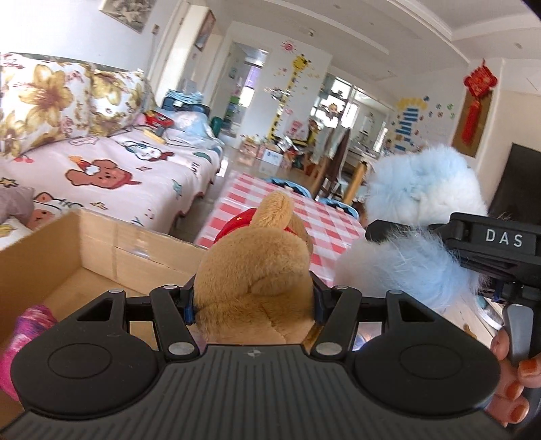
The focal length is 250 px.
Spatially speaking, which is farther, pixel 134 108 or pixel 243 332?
pixel 134 108

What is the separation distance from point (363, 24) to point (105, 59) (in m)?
2.64

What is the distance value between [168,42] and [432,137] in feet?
10.02

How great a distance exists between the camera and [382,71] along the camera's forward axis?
3.20m

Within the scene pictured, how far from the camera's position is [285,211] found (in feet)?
0.41

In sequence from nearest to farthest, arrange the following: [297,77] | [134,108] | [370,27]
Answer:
1. [134,108]
2. [370,27]
3. [297,77]

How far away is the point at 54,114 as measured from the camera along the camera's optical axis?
62.3cm

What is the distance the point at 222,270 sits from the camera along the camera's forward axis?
0.335ft

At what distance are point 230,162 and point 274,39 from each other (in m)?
2.30

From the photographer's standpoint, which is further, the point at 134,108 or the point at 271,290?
the point at 134,108

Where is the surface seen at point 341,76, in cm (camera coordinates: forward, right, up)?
(415.4, 165.0, 266.8)

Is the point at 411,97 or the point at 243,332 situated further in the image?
the point at 411,97

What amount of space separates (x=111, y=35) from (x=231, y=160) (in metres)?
2.64

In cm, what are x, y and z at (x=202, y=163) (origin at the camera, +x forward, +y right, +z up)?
(126.6, -28.1, 26.3)

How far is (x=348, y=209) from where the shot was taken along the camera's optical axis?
1.15 m

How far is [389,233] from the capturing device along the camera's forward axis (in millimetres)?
125

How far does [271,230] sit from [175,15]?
2459mm

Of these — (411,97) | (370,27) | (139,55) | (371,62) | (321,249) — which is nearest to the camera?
(321,249)

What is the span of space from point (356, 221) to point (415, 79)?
2945 mm

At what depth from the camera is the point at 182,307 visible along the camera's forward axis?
0.10 metres

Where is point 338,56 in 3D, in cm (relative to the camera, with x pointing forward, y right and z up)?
(344.8, 138.2, 265.5)

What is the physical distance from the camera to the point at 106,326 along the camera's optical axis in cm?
6.2

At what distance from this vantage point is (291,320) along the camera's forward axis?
102 mm
